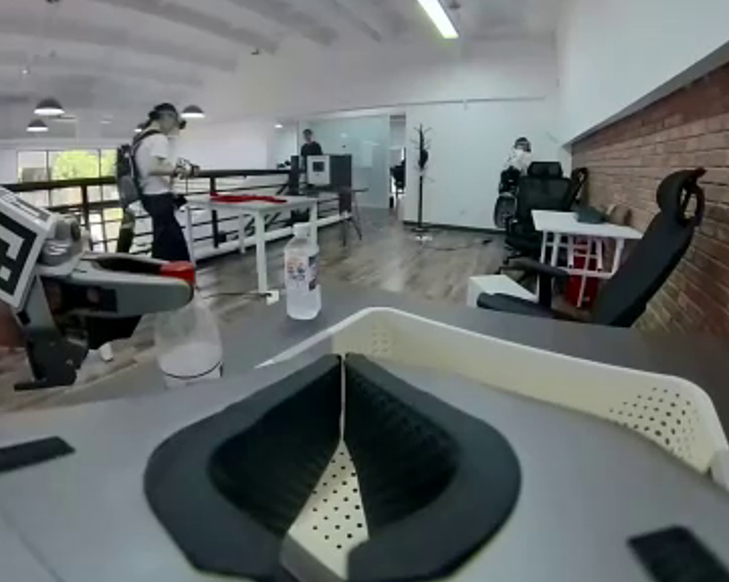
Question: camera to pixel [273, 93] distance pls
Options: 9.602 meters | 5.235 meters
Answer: 5.235 meters

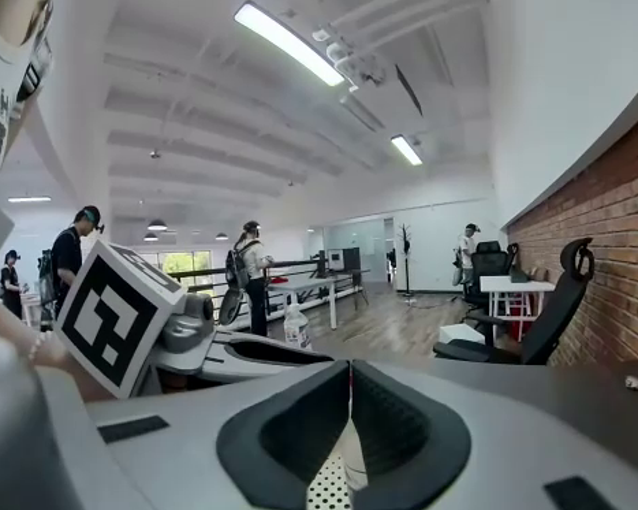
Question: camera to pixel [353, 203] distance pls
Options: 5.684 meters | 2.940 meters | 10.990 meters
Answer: 5.684 meters

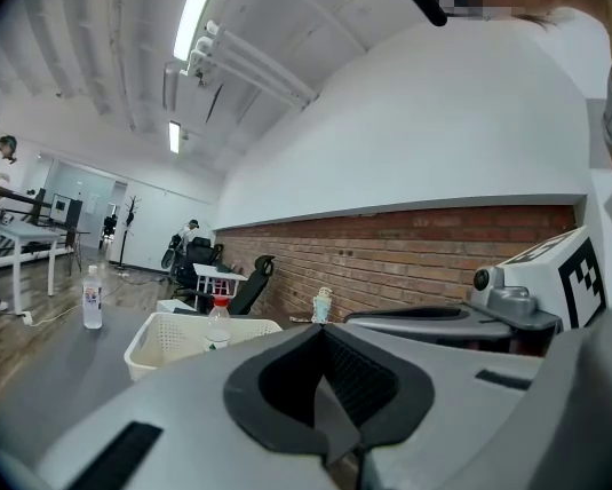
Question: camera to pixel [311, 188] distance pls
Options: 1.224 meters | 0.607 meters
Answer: 1.224 meters

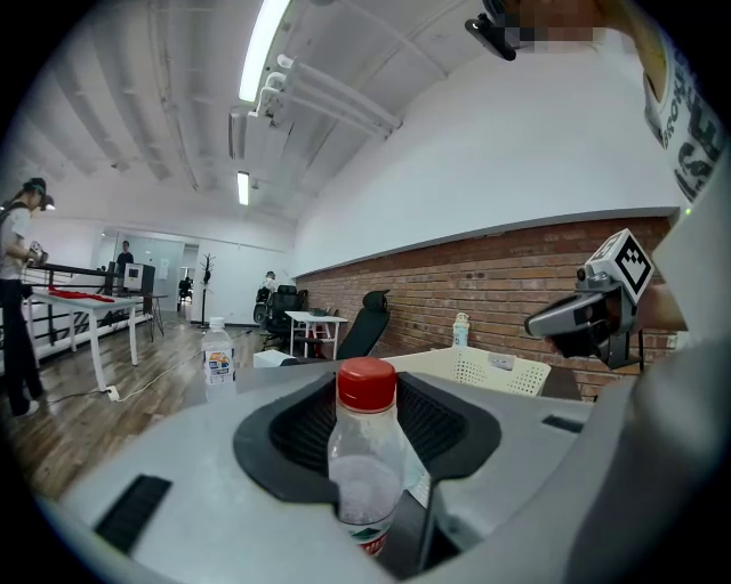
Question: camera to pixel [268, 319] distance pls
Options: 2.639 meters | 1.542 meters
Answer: 2.639 meters

